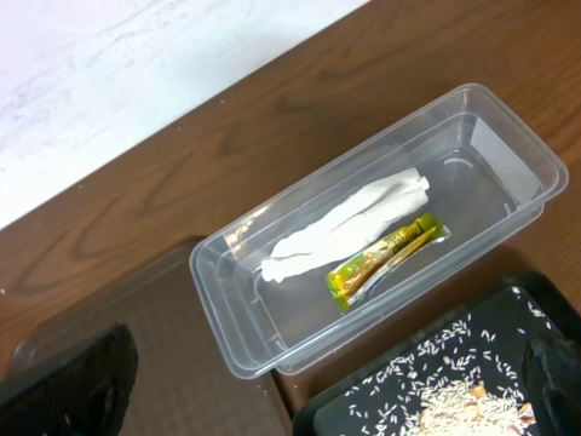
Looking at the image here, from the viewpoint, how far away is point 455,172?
16.67 inches

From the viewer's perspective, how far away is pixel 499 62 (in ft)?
1.511

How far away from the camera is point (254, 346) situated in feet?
1.185

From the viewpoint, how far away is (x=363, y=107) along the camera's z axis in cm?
49.2

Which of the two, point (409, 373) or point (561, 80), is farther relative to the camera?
point (561, 80)

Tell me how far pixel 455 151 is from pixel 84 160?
48.4cm

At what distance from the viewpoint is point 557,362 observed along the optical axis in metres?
0.076

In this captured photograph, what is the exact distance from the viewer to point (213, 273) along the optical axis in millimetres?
377

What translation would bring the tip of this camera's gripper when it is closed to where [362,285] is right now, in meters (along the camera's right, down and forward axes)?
(0.066, 0.034, 0.299)

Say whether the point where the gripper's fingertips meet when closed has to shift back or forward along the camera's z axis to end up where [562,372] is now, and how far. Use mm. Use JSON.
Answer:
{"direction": "back", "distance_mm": 20}

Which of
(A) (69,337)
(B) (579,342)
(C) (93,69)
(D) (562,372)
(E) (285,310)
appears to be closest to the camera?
(D) (562,372)

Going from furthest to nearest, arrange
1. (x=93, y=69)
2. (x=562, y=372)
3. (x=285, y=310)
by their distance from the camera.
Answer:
1. (x=93, y=69)
2. (x=285, y=310)
3. (x=562, y=372)

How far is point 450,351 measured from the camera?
14.33 inches

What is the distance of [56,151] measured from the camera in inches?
20.79

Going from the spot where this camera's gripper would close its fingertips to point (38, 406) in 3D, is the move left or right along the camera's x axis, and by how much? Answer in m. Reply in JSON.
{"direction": "left", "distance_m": 0.050}

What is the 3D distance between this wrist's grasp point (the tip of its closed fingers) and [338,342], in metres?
0.323

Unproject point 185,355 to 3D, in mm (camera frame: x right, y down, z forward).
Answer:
(-115, 152, 446)

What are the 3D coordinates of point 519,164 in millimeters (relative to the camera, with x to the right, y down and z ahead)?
(212, -50, 344)

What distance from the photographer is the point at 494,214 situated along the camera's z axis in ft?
1.301

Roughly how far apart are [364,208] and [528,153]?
16.3cm

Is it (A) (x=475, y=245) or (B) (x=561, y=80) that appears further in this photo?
(B) (x=561, y=80)

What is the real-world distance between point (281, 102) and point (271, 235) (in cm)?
20.7

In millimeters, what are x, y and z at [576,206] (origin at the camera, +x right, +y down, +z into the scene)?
(296, -12, 379)

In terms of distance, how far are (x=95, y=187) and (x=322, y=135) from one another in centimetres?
32.8

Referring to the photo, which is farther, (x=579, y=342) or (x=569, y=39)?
(x=569, y=39)

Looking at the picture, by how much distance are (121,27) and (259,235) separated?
0.272 m

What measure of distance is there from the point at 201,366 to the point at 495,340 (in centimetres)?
30.4
